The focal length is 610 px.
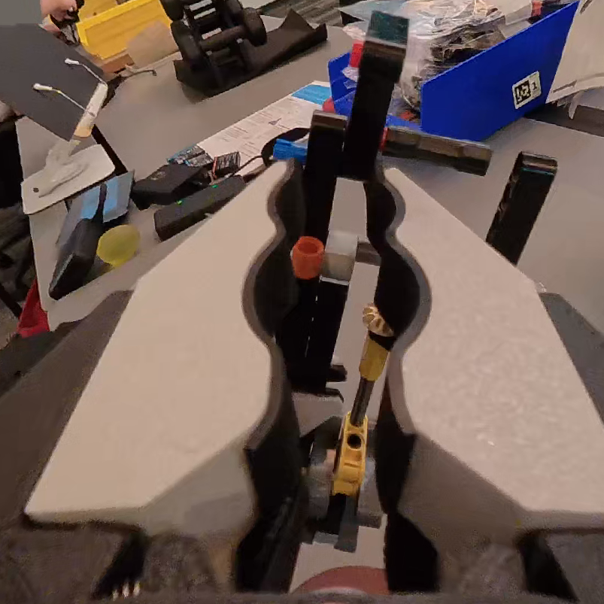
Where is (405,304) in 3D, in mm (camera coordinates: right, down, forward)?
(18, -1, 101)

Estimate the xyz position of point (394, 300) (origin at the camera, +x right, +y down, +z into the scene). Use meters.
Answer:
(0.017, -0.001, 0.106)

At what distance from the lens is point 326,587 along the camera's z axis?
35.2 cm

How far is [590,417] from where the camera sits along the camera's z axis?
2.92 inches

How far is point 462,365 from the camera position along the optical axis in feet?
0.267

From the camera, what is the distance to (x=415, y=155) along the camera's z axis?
0.136 m

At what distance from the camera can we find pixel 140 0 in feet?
6.026

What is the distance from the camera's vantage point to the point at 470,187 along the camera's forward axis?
1.975ft

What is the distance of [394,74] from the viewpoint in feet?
0.388

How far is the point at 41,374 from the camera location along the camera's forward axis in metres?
0.083

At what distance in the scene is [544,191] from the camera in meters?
0.134

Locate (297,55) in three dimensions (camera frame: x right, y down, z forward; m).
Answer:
(-0.003, -0.546, 1.264)
